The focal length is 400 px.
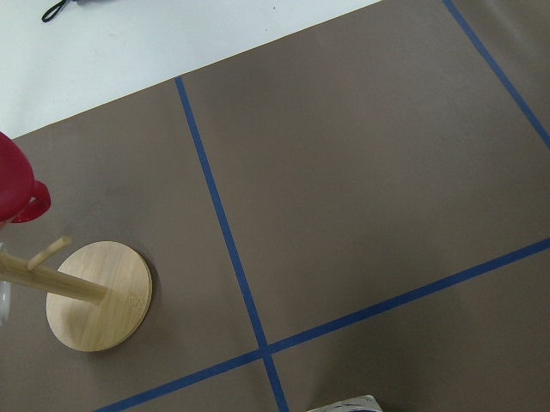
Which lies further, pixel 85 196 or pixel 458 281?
pixel 85 196

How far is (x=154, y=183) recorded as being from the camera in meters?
0.523

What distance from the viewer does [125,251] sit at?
48.2 cm

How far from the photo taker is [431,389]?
40.2 centimetres

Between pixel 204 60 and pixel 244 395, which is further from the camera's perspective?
pixel 204 60

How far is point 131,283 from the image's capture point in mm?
467

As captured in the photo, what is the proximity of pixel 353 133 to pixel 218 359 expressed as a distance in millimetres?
317

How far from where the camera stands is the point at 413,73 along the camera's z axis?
0.533 metres

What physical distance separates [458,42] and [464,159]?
177 millimetres

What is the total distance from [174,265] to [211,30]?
46.6cm

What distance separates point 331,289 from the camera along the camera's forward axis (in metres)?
0.448

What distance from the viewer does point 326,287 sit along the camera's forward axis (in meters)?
0.450

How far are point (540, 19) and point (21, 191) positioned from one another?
641 mm

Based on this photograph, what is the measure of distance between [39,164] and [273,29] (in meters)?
0.441

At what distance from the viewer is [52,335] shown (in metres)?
0.469

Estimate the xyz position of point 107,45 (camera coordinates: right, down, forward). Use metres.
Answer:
(-0.315, -0.308, 0.750)

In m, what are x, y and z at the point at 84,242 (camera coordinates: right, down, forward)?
(-0.241, 0.043, 0.506)

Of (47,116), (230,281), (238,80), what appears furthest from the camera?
(47,116)

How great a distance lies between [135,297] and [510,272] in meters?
0.418

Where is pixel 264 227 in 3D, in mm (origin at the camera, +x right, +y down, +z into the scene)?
(-13, 24, 483)

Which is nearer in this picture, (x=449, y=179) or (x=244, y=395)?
(x=244, y=395)

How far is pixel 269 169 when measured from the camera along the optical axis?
510 millimetres

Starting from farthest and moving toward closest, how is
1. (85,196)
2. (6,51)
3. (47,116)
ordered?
(6,51) → (47,116) → (85,196)
